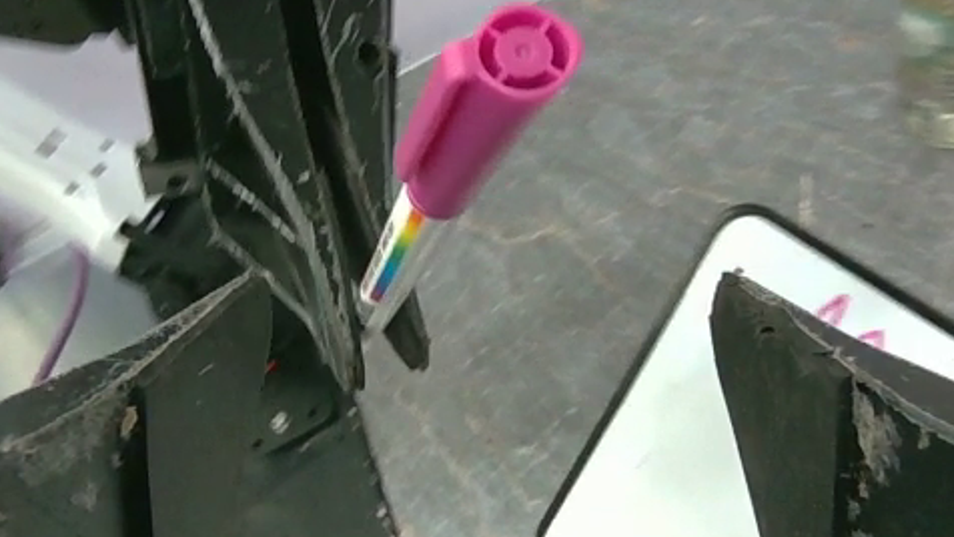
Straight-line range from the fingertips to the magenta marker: 59 mm.
